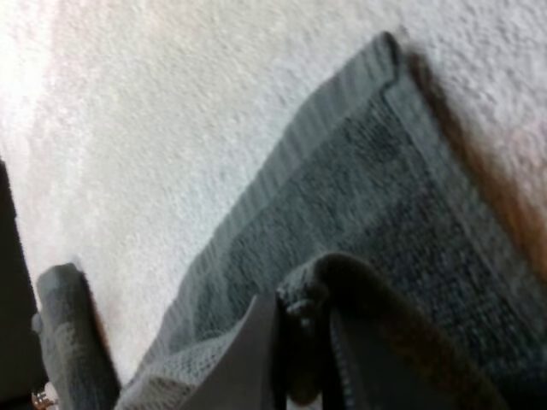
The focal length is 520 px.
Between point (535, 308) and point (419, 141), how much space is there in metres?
0.057

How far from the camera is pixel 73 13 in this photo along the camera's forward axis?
0.342 metres

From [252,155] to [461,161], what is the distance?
3.34 inches

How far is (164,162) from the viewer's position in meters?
0.274

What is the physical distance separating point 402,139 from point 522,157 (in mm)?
45

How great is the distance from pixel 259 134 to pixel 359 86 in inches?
1.95

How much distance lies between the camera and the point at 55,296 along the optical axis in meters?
0.426

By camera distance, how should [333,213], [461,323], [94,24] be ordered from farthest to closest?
1. [94,24]
2. [333,213]
3. [461,323]

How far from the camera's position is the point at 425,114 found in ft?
0.496

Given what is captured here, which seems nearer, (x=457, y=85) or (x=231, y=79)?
(x=457, y=85)

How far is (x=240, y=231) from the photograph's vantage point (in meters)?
0.225

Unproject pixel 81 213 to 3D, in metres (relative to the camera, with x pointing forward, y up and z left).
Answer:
(0.416, -0.001, 0.157)

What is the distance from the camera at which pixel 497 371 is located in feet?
0.460

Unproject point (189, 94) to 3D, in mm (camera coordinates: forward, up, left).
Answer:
(238, 54, 41)

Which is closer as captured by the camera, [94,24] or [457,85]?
[457,85]

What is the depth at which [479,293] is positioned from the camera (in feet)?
0.478

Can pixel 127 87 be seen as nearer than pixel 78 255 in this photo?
Yes

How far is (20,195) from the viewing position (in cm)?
59.3

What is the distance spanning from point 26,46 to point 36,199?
0.157 m

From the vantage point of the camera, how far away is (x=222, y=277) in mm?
234

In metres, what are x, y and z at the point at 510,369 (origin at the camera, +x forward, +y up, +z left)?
(0.138, -0.041, -0.061)

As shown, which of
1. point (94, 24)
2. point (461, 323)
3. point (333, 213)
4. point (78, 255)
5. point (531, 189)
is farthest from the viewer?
point (78, 255)

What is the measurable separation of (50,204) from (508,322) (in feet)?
1.466
